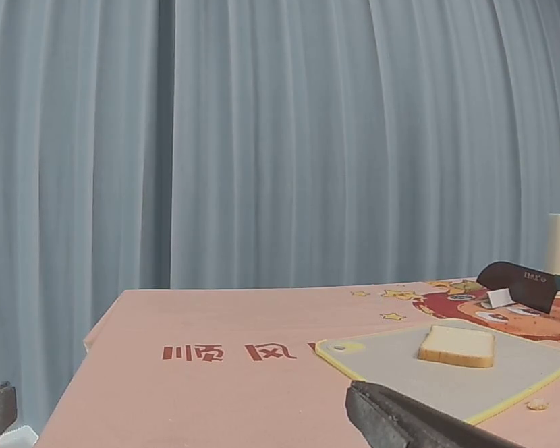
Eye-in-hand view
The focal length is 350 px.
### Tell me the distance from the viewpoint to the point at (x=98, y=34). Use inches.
39.4 in

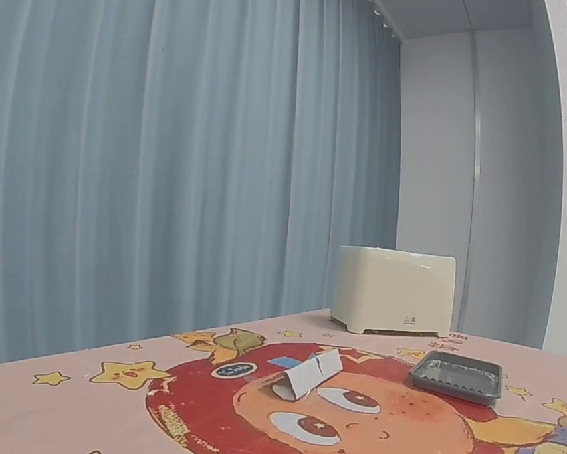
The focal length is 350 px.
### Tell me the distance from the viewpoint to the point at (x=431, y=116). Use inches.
112.7 in

